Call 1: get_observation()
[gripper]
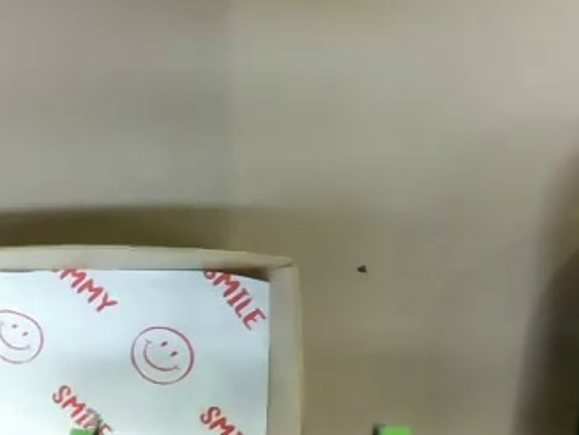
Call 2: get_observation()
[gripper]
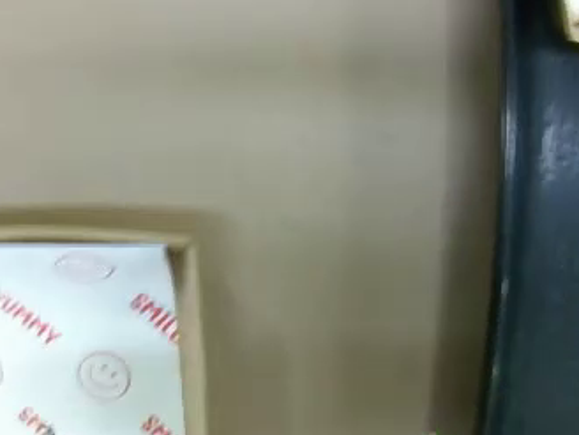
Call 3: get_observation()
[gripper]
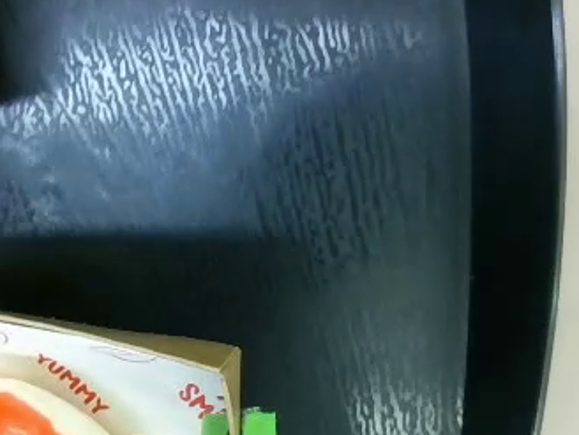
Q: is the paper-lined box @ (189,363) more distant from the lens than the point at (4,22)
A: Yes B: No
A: B: No
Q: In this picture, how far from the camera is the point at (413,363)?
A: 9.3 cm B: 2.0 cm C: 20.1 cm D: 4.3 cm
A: C: 20.1 cm
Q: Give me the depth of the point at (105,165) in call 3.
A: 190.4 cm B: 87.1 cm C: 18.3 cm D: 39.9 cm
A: C: 18.3 cm
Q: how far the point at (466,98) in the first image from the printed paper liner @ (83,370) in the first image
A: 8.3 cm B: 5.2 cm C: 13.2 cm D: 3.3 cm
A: C: 13.2 cm
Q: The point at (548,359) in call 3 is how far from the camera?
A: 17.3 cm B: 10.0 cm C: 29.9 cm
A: A: 17.3 cm
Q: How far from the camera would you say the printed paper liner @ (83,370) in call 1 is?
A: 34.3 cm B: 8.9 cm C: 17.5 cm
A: C: 17.5 cm
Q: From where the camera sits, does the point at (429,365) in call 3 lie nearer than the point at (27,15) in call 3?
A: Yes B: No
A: B: No
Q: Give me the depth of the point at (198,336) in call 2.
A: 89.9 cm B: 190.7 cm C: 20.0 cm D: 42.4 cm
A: C: 20.0 cm
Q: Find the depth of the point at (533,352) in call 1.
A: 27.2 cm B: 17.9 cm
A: B: 17.9 cm
